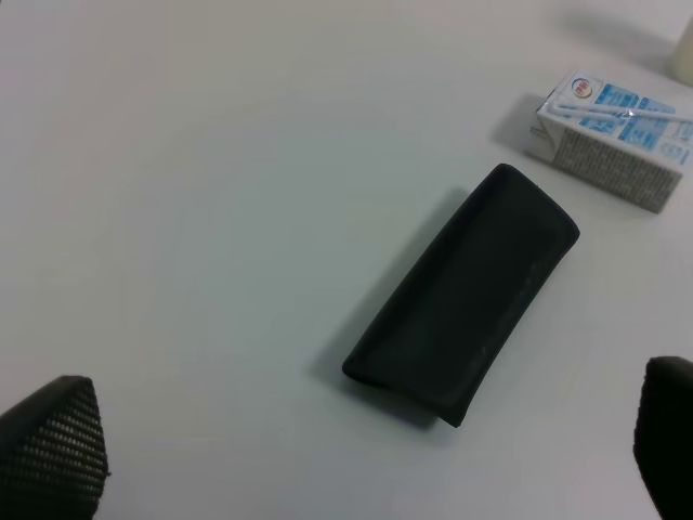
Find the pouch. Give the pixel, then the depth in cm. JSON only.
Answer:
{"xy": [462, 294], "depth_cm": 38.5}

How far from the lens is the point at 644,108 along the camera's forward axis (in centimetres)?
46.8

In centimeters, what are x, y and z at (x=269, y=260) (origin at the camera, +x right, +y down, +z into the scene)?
(-5.3, -0.1, 43.4)

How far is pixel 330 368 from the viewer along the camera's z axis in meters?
0.392

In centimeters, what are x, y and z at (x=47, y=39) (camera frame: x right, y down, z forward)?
(-25.1, -18.4, 55.2)

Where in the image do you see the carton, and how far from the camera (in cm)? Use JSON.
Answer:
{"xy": [614, 137], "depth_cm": 45.3}

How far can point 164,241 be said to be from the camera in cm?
44.1

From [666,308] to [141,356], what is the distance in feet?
1.070

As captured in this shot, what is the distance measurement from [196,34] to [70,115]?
0.129m

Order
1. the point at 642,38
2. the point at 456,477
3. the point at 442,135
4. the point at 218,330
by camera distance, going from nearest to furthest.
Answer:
1. the point at 456,477
2. the point at 218,330
3. the point at 442,135
4. the point at 642,38

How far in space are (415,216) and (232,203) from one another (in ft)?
0.419

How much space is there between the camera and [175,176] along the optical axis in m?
0.474

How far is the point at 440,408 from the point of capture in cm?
35.6

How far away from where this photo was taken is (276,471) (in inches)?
14.03

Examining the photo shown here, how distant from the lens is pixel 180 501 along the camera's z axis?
13.65 inches

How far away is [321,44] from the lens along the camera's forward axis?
0.560m

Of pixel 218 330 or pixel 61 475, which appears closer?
pixel 61 475

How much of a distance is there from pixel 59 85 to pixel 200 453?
0.326 metres

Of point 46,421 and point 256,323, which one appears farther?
point 256,323
